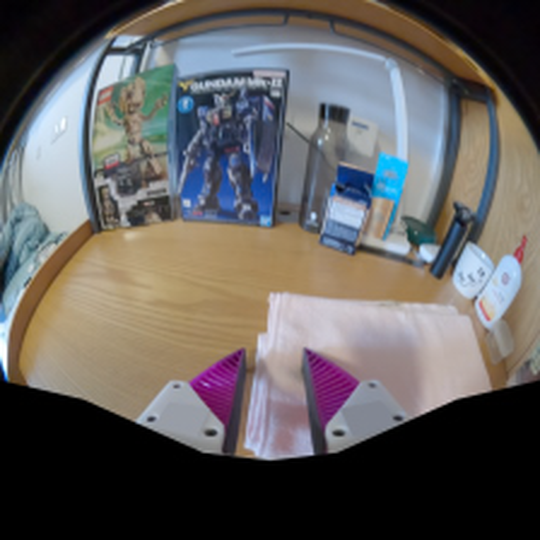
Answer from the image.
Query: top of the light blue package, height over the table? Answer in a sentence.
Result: The top of the light blue package is 6.9 in above the table.
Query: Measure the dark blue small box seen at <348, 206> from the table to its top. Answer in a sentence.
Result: The dark blue small box seen at <348, 206> rises 5.4 in from the table.
